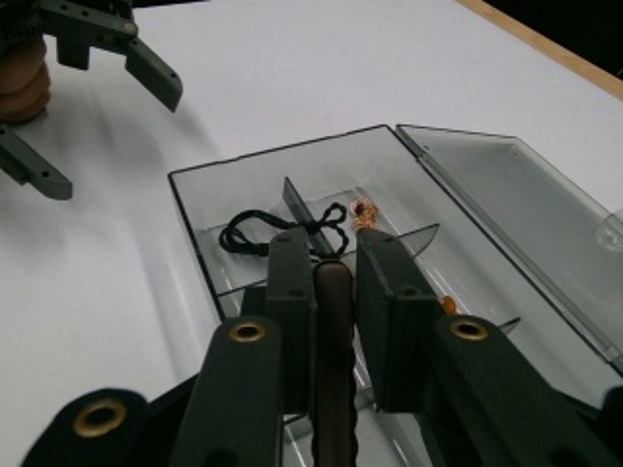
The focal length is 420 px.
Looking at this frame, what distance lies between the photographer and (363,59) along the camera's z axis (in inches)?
14.86

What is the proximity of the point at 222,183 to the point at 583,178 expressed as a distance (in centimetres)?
24.5

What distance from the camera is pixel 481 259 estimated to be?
0.200m

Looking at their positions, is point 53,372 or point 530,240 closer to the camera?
point 53,372

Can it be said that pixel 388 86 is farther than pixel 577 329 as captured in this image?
Yes

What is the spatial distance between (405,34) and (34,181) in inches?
14.22

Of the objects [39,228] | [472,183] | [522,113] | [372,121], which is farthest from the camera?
[522,113]

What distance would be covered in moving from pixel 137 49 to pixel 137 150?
6.4 cm

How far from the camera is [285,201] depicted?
239mm

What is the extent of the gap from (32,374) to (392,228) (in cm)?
18.9

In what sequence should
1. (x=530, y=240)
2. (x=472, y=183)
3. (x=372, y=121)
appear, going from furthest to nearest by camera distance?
(x=372, y=121), (x=472, y=183), (x=530, y=240)

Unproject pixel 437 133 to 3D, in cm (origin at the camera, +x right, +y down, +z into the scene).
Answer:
(9.2, -7.3, 31.3)

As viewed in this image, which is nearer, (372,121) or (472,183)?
(472,183)

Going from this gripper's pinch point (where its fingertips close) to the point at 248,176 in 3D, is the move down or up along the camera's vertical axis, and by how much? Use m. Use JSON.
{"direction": "up", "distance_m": 0.036}

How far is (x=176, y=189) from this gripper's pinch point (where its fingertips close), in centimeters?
10.3

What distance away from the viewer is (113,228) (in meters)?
0.229

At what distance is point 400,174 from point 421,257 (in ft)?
0.159

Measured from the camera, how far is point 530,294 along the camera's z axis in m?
0.177

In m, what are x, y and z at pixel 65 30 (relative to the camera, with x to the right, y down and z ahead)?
(-0.134, -0.111, 0.223)

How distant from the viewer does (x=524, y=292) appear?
0.180 meters

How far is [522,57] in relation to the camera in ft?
1.336

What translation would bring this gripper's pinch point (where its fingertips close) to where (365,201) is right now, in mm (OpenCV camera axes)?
(26, -25, 135)

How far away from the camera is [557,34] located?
1.372 metres

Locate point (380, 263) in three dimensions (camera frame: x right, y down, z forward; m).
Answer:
(0.013, 0.006, 0.084)

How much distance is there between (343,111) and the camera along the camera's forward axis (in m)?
0.323

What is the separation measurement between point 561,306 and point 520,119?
8.54 inches

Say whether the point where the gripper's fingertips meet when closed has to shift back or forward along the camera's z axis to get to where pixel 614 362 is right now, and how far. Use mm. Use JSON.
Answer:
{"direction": "forward", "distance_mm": 41}
